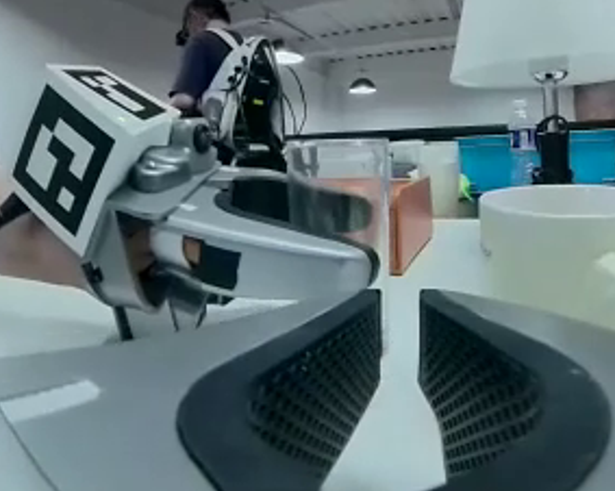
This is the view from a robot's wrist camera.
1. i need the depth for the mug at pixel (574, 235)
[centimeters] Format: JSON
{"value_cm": 9.9}
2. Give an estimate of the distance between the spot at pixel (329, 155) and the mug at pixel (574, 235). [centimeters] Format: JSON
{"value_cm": 11.4}
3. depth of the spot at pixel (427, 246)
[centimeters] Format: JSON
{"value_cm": 39.1}
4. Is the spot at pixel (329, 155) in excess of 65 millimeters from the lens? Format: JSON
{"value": true}
